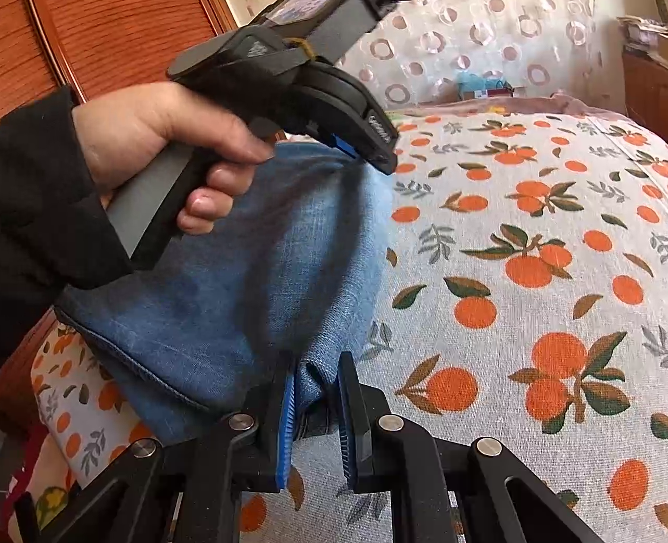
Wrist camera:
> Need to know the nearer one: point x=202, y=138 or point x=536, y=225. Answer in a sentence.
That's point x=202, y=138.
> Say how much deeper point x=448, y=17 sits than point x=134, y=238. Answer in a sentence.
The gap is 119.6 centimeters.
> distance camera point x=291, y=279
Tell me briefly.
17.6 centimeters from the camera.
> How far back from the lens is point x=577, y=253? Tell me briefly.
14.8 centimeters.
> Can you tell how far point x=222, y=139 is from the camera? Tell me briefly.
Maybe 13.2 centimeters.
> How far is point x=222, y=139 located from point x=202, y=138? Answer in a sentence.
I get 0.9 centimeters.
